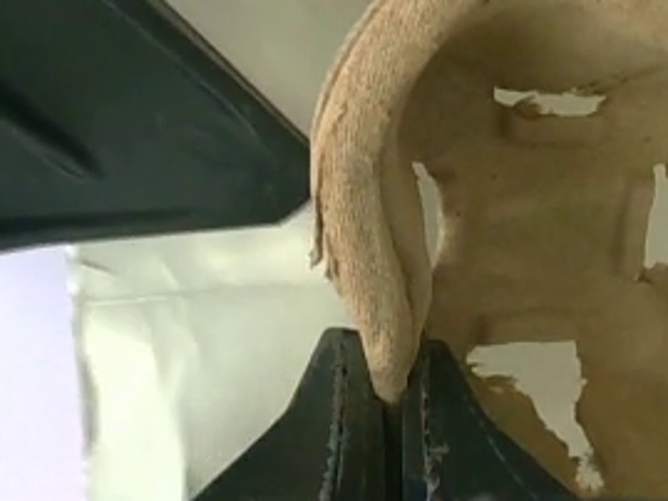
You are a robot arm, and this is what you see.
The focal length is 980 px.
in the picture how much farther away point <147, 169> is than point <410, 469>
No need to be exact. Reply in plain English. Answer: 5cm more distance.
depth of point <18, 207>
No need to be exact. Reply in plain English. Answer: 14cm, roughly.
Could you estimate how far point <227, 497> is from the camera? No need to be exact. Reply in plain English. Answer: Estimated at 8cm.
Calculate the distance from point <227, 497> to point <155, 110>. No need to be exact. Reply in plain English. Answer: Around 7cm.
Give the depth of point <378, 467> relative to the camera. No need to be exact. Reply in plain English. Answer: About 9cm from the camera.
